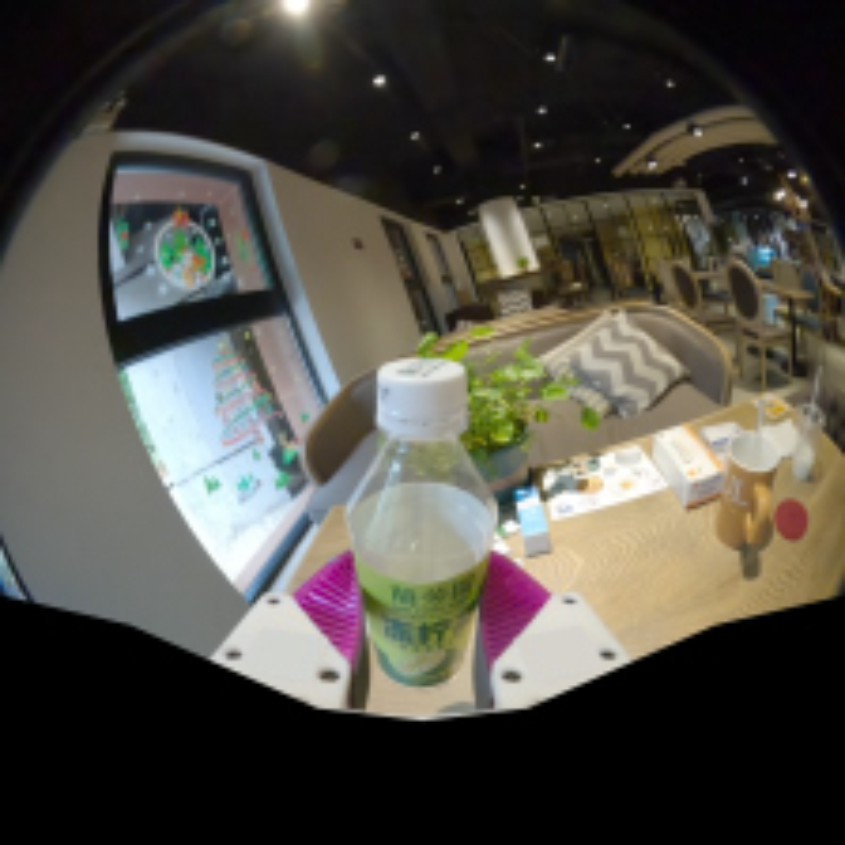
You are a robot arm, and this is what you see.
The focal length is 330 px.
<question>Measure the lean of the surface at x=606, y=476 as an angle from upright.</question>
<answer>88°</answer>
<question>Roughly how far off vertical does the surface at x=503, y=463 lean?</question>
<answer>10°</answer>
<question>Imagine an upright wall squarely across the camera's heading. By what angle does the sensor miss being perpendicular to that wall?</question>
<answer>72°</answer>
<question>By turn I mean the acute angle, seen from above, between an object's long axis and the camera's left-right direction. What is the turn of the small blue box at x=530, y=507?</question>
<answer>85°</answer>
